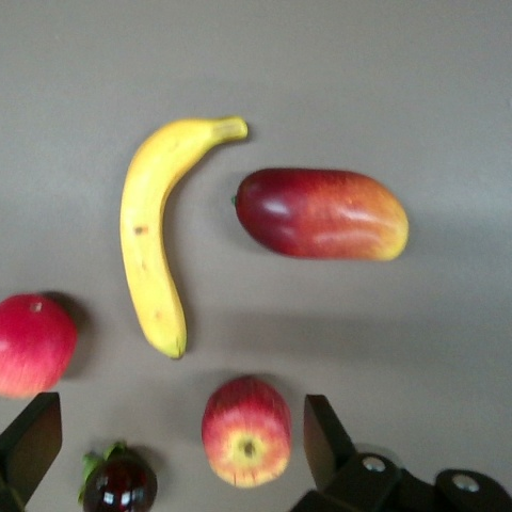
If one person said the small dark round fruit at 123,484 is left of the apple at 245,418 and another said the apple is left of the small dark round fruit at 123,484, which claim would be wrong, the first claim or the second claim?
The second claim
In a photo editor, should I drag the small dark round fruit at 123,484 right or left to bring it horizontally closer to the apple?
Right
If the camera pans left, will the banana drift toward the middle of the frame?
Yes
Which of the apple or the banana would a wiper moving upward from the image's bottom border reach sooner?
The apple
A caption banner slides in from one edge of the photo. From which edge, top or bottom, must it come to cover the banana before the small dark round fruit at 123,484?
Top
